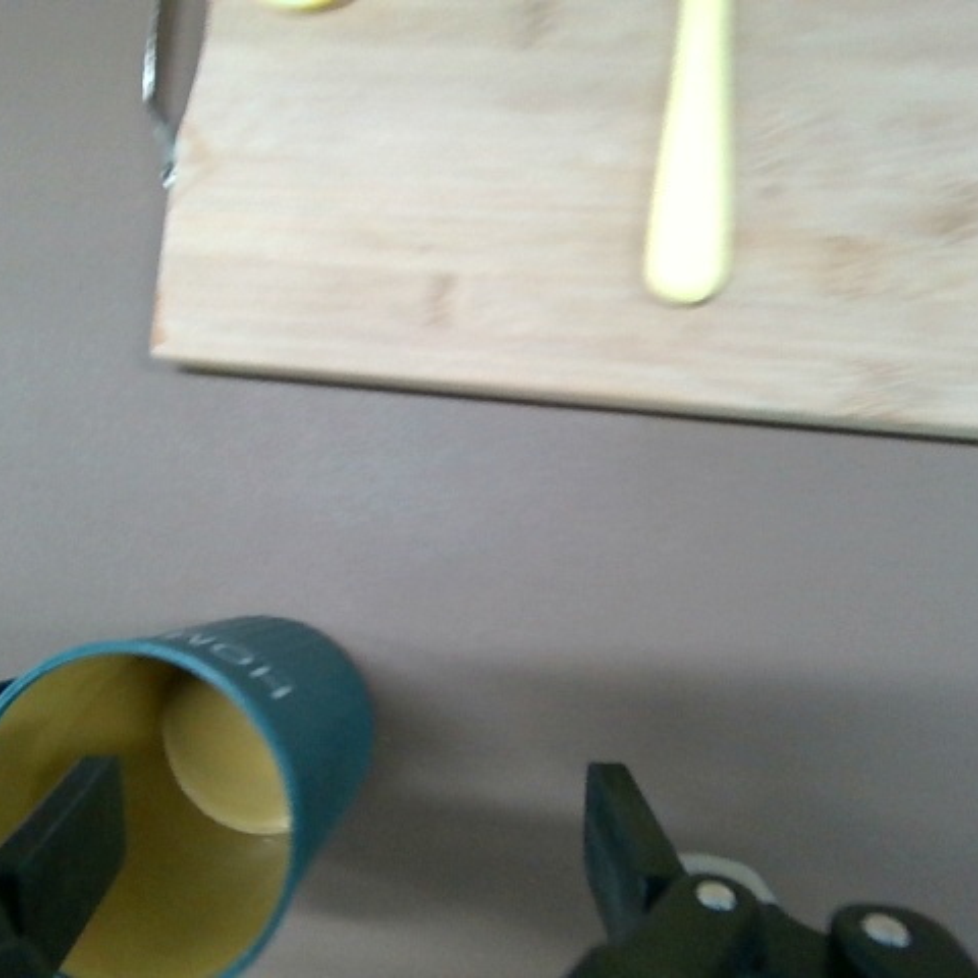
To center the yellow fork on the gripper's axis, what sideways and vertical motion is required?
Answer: 10 centimetres to the right; 15 centimetres up
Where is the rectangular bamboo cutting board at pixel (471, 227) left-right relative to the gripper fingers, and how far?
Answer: 3 centimetres to the right
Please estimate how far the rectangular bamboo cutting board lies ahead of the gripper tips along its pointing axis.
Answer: 11 centimetres
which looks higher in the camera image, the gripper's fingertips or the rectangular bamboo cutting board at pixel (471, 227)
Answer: the rectangular bamboo cutting board at pixel (471, 227)
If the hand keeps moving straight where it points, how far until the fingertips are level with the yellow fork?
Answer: 9 centimetres
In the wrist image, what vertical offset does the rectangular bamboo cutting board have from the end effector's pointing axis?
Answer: 13 centimetres up
